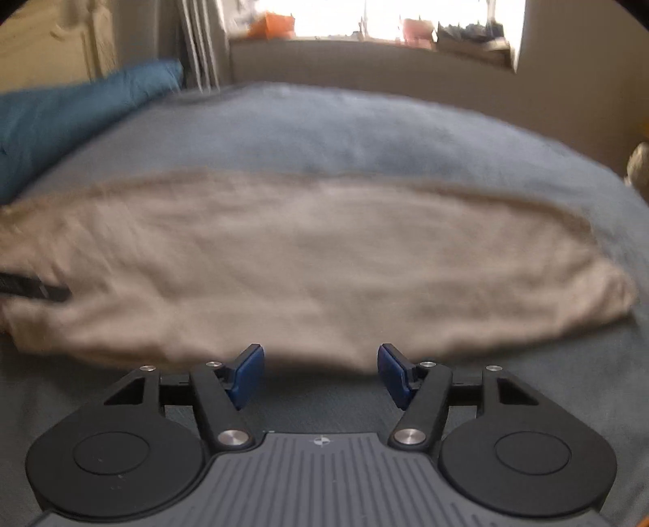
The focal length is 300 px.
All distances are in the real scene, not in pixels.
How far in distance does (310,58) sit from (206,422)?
4.795 ft

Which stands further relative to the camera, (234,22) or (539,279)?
(234,22)

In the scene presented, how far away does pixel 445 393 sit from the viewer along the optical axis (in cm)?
7.6

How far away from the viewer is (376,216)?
26.1cm

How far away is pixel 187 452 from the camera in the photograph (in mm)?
48

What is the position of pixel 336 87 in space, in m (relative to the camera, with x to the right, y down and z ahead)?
(0.070, -0.844, 1.161)

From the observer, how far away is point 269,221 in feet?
0.841

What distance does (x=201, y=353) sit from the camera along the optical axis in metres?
0.165

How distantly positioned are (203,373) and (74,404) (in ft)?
0.495

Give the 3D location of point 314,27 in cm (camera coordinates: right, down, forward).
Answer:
(-3.9, -150.2, 136.2)

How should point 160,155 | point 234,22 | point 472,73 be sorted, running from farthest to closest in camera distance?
point 234,22 > point 472,73 > point 160,155

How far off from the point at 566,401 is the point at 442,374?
0.151 meters

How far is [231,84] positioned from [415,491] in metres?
1.680

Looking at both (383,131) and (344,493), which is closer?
(344,493)

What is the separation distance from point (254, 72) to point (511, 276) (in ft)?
4.916

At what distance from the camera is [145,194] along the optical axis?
29.4 centimetres

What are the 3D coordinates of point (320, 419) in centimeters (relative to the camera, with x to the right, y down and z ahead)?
(0.0, 7.6, 15.1)

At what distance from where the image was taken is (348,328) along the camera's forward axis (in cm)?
18.0

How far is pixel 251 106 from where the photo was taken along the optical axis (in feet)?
1.795

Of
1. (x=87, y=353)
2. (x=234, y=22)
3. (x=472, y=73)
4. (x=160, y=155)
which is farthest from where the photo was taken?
(x=234, y=22)

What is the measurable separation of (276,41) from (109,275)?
55.75 inches

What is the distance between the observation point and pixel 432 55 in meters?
0.931

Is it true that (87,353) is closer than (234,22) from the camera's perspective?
Yes
